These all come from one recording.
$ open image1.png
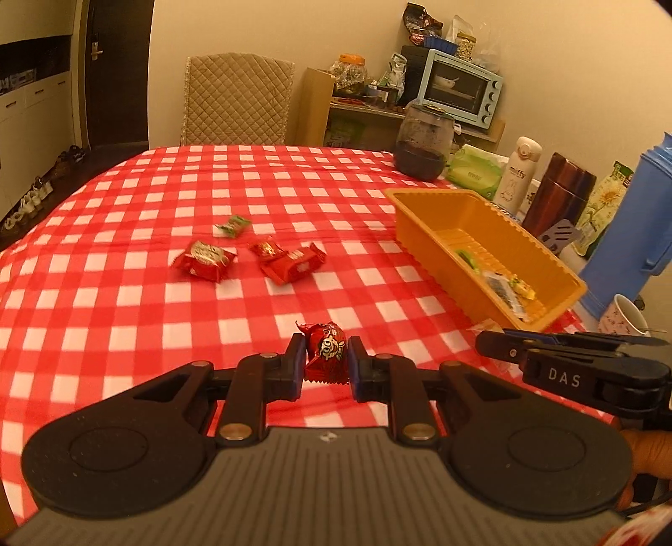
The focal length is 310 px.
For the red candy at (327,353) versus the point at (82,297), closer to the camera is the red candy at (327,353).
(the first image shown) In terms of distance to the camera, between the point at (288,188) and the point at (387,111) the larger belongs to the point at (387,111).
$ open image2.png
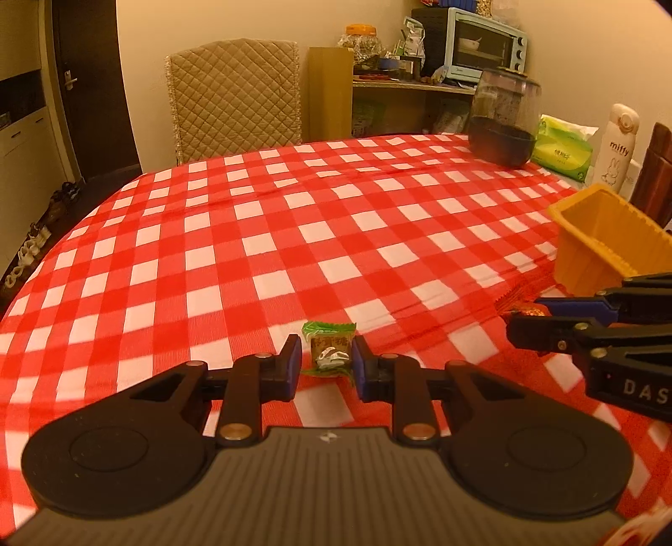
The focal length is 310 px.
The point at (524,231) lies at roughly 11.8 inches from the camera.
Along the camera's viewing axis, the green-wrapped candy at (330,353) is 5.6 inches out.
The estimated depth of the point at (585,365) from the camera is 3.5 inches.
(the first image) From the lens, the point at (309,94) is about 47.0 inches away.
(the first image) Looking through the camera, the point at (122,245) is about 13.0 inches away.
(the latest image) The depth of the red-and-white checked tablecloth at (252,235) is 11.2 inches.
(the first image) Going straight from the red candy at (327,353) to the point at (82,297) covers 11.4 inches.
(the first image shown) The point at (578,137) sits 33.5 inches from the camera.
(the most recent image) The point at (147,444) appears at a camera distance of 2.0 inches.
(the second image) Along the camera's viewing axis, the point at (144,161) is 42.1 inches out.
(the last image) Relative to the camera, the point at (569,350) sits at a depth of 4.2 inches.
